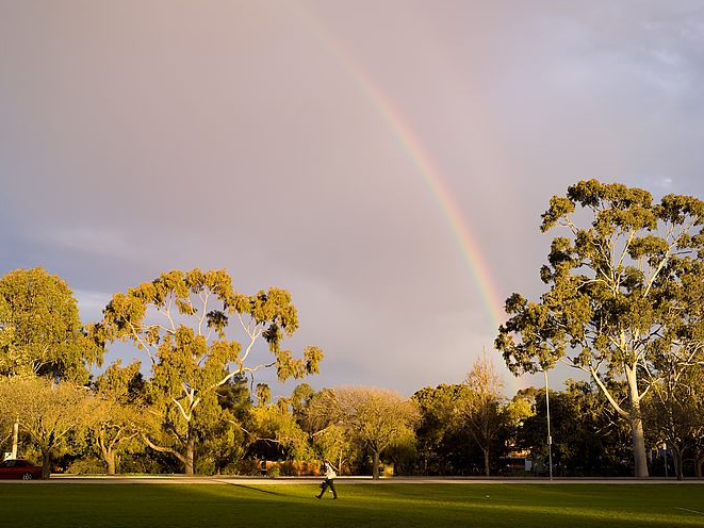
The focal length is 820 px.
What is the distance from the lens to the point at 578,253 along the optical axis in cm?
6247

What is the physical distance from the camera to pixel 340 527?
20.9 metres

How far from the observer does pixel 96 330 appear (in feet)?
225

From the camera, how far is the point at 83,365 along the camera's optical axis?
77.5 m

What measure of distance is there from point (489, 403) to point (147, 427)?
30180 millimetres

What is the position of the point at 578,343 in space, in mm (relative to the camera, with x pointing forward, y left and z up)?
(60962, -17067, -5967)

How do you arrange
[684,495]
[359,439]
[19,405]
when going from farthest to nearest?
[359,439]
[19,405]
[684,495]

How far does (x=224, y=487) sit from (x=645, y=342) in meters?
34.1

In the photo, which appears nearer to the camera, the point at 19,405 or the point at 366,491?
the point at 366,491

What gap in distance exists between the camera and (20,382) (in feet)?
189

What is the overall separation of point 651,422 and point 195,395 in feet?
116

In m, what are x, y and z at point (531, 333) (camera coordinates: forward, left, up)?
(61.55, -13.65, -5.29)

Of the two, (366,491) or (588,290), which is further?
(588,290)

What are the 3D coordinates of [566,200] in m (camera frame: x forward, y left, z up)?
(64.07, -16.95, 5.02)

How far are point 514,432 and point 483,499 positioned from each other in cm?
4236

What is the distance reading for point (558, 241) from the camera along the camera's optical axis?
63158 millimetres

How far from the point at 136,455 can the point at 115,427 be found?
5777mm

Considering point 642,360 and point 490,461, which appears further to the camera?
point 490,461

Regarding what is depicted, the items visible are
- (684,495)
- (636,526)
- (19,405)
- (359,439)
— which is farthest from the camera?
(359,439)

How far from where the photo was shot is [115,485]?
1797 inches

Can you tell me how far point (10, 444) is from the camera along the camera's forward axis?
68149 millimetres

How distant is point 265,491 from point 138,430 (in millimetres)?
25641

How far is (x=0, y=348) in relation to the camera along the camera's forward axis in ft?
223
